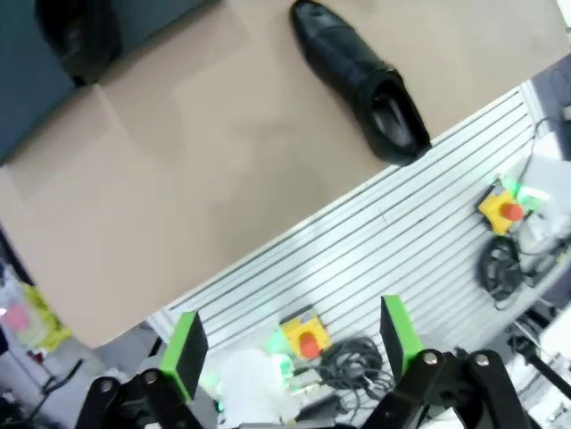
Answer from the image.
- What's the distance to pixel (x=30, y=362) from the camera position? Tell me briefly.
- Seen from the camera, pixel (x=30, y=362) lies at a depth of 1354 mm.
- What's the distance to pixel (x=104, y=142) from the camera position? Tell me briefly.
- Seen from the camera, pixel (x=104, y=142) lies at a depth of 413 mm.
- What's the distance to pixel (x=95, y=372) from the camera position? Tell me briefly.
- Seen from the camera, pixel (x=95, y=372) lies at a depth of 1490 mm.
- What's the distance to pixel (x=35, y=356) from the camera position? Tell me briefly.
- Seen from the camera, pixel (x=35, y=356) lies at a depth of 1291 mm.
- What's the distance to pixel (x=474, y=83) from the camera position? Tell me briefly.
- Seen from the camera, pixel (x=474, y=83) lies at a depth of 448 mm.
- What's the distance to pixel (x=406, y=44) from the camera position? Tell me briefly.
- Seen from the camera, pixel (x=406, y=44) lies at a depth of 427 mm.
